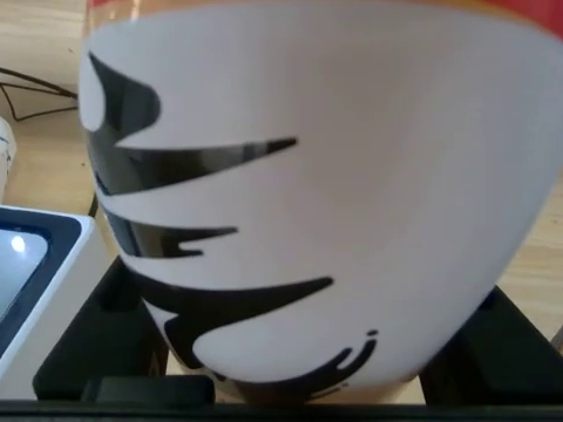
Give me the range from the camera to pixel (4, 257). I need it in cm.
around 17.5 cm
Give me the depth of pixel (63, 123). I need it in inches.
around 16.8 in
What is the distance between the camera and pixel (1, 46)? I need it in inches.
around 18.2 in
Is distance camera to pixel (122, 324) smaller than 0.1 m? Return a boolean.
true
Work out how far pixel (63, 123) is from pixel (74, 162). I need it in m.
around 0.088 m
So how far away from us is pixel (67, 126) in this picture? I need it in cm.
around 42.5 cm
